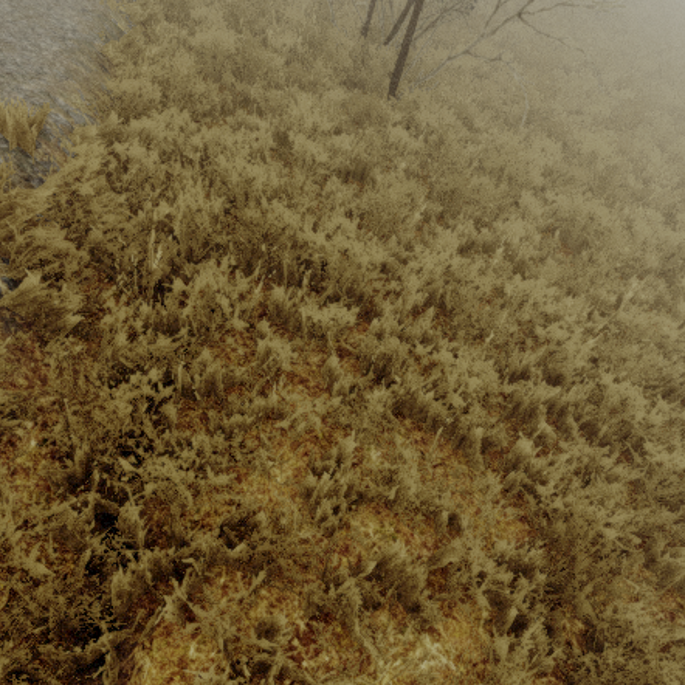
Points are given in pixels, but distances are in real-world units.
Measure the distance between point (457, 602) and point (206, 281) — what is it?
261 centimetres

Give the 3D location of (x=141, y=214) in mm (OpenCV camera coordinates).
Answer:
(-1684, -1078, 4223)

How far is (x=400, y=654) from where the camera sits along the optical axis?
2.80 meters

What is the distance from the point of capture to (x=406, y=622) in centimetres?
292

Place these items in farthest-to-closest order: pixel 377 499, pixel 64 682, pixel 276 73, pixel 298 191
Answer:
1. pixel 276 73
2. pixel 298 191
3. pixel 377 499
4. pixel 64 682

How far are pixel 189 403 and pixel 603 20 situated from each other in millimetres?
20640

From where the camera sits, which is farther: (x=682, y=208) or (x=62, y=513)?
(x=682, y=208)

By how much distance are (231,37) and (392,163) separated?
2.89 meters

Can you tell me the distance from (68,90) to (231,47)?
7.97 feet

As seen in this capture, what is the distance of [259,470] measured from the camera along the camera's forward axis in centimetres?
329

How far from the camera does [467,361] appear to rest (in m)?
3.58

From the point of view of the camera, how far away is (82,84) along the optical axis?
17.3ft

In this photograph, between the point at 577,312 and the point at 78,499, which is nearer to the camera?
the point at 78,499

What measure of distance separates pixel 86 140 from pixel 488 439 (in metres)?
4.47

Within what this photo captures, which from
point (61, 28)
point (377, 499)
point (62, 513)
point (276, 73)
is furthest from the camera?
point (276, 73)

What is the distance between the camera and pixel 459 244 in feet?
18.0

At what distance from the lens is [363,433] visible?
10.8 ft

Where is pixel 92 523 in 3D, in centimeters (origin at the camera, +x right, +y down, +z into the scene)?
(-132, 95, 266)

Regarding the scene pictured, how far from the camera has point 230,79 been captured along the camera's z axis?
624 cm

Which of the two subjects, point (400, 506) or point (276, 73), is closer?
point (400, 506)

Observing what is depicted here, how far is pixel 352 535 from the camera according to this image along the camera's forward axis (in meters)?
3.14

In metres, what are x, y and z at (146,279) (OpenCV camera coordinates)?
(-1.48, -0.47, 3.79)

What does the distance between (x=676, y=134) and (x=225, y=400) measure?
11645mm
